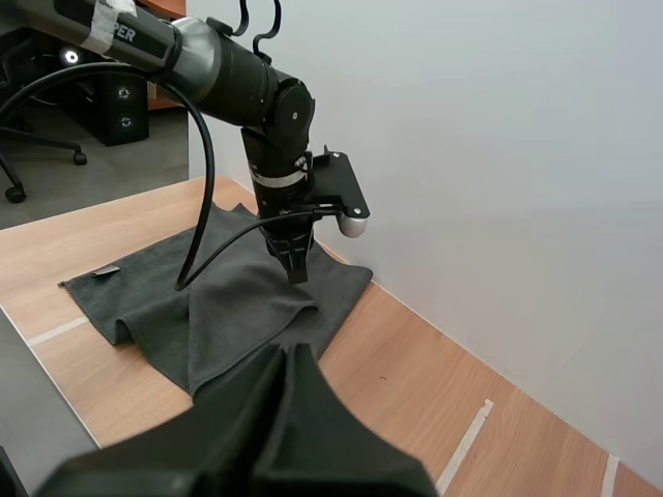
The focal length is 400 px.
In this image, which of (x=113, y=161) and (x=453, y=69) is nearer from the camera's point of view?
(x=453, y=69)

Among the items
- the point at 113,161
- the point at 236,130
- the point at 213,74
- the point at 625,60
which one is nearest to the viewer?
the point at 213,74

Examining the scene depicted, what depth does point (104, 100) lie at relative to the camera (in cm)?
193.6

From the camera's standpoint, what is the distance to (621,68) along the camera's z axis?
1.236ft

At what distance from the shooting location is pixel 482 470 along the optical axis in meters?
0.48

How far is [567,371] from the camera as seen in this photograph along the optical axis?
531mm

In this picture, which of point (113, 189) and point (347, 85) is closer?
point (347, 85)

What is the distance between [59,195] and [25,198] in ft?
0.39

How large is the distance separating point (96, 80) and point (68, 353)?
1.92 m

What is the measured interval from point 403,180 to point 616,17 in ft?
0.95

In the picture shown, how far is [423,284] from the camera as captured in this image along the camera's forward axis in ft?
2.07

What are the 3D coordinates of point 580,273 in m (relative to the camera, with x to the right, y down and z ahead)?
(0.290, 0.026, 0.473)

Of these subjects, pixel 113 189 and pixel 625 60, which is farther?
pixel 113 189

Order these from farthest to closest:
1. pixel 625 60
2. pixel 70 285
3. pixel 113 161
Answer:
pixel 113 161 > pixel 70 285 > pixel 625 60

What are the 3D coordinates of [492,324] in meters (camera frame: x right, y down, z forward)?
(0.226, 0.105, 0.577)

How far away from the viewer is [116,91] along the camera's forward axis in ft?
6.40

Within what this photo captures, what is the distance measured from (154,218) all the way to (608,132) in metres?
0.65

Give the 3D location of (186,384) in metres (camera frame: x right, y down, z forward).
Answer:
(-0.174, 0.155, 0.465)

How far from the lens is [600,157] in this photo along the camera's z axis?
1.361 ft

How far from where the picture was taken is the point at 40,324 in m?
0.48

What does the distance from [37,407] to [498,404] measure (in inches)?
47.45

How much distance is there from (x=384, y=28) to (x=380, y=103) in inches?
3.58

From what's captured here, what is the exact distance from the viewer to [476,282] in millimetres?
567
